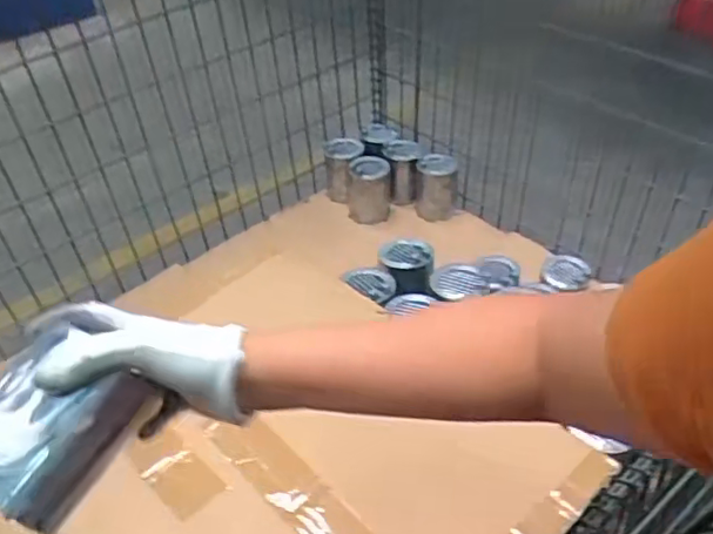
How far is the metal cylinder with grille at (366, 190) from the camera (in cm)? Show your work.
Edge pixels: (369, 155), (369, 225)
Actual size: about 15.2 cm
Apparent size = 225 - 155 = 70 px
Focal length: about 680 px
Distance = focal length * actual size / apparent size = 680 * 15.2 / 70 = 147.7 cm
